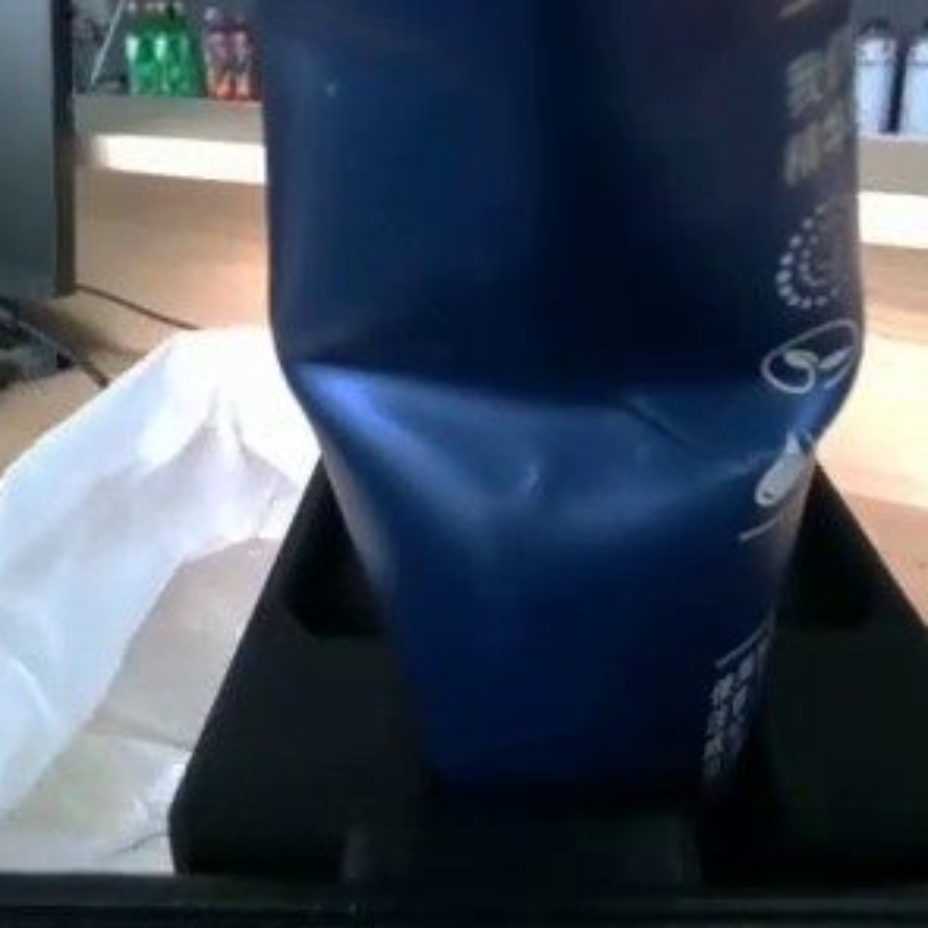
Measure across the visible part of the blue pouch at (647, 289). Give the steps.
Real size ~ 3.4 cm
Edge pixels: (270, 300), (858, 284)
Size in the image = sqrt((858 - 270)**2 + (300 - 284)**2) = 588 px
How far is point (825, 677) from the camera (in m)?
0.076
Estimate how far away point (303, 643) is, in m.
0.079
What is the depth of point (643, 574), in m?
0.059
